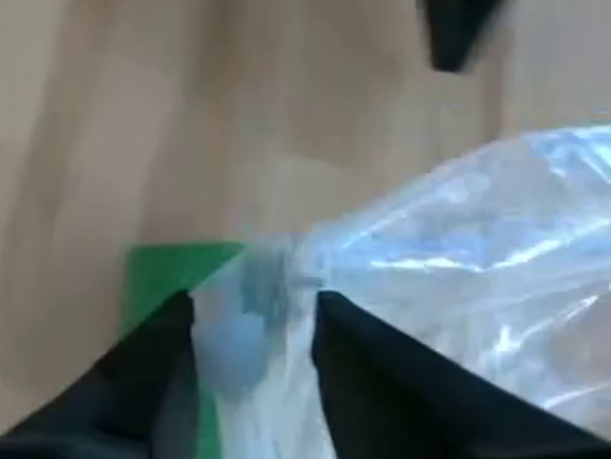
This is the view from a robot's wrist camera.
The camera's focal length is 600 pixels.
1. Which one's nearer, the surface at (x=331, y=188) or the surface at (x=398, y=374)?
The surface at (x=398, y=374)
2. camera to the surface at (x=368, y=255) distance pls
230 millimeters
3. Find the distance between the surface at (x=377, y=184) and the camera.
237 millimeters
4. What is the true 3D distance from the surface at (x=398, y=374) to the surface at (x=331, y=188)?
159 millimeters
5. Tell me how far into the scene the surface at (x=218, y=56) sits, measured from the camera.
226 millimeters
